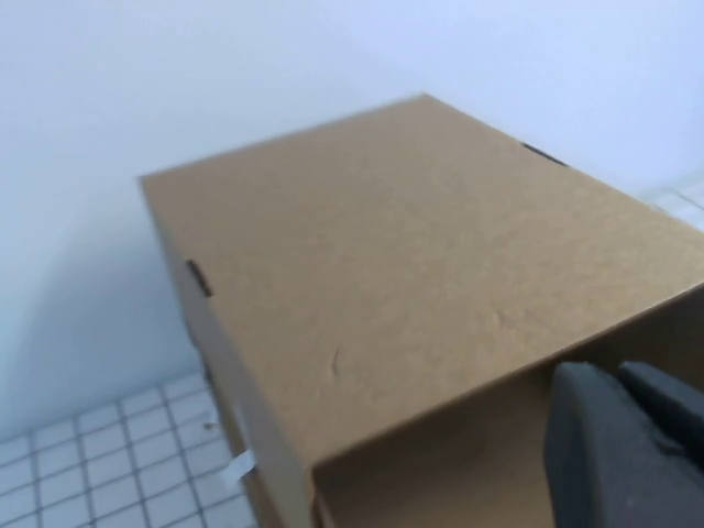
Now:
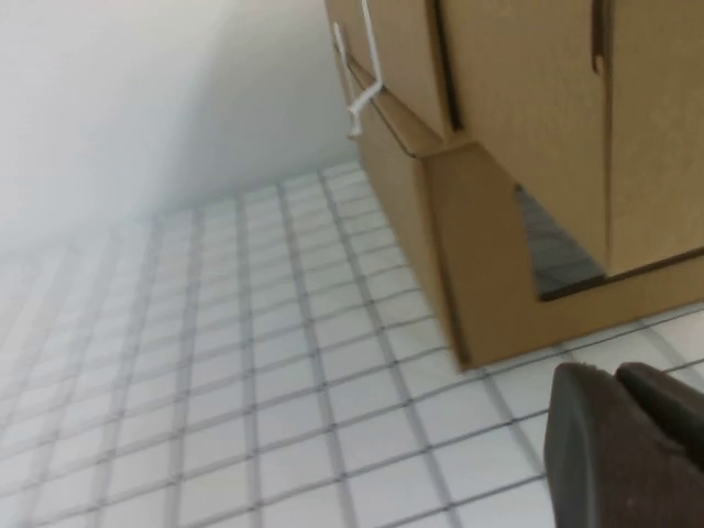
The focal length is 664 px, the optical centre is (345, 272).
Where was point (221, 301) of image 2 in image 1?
out of view
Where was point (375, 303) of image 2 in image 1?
out of view
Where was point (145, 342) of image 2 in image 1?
out of view
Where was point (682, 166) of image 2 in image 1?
out of view
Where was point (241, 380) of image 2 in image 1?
out of view
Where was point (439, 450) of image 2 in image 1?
out of view
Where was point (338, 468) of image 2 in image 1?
out of view
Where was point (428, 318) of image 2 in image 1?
out of view
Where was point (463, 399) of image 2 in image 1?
out of view
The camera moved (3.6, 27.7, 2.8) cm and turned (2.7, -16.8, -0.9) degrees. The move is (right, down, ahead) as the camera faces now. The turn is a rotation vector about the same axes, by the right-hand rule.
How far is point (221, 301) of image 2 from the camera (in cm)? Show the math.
Same point in image 1: out of view, so can't triangulate
Estimated depth ≈ 49.8 cm
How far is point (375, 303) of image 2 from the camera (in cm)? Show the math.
Same point in image 1: out of view, so can't triangulate
Estimated depth ≈ 44.5 cm
